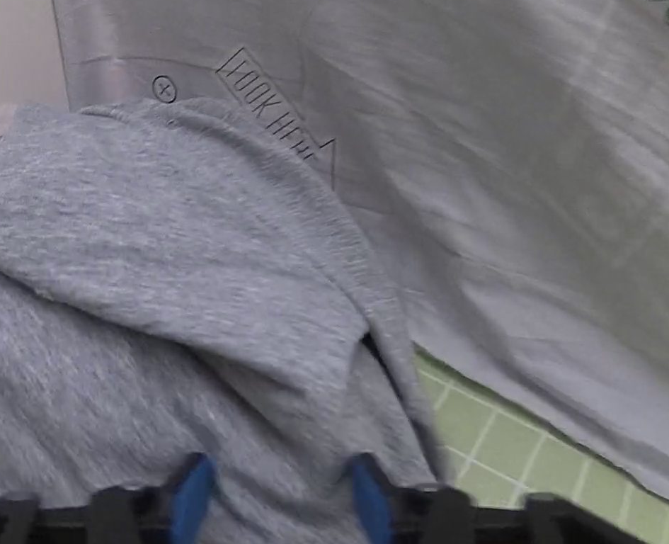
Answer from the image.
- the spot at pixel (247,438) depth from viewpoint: 15.3cm
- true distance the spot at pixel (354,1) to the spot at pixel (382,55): 4.0cm
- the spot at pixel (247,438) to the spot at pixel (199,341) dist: 3.4cm
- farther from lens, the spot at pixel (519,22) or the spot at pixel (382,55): the spot at pixel (382,55)
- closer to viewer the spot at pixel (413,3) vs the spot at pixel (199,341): the spot at pixel (199,341)
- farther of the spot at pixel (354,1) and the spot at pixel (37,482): the spot at pixel (354,1)
